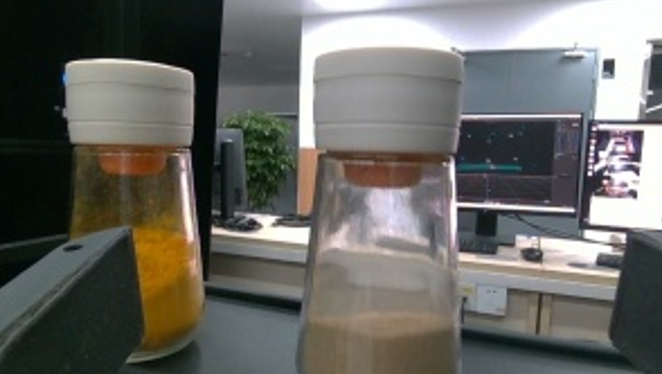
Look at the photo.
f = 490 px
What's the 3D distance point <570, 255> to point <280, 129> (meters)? I'd say 2.842 meters.
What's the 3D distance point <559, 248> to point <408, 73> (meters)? I'd say 1.692 meters.
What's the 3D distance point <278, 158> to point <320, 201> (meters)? I'd say 3.744 meters.
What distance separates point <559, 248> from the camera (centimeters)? It's about 166.9 centimeters away.
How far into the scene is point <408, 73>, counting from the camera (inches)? The camera is 7.0 inches from point <408, 73>.
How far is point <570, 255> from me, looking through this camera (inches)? Looks like 61.7 inches.
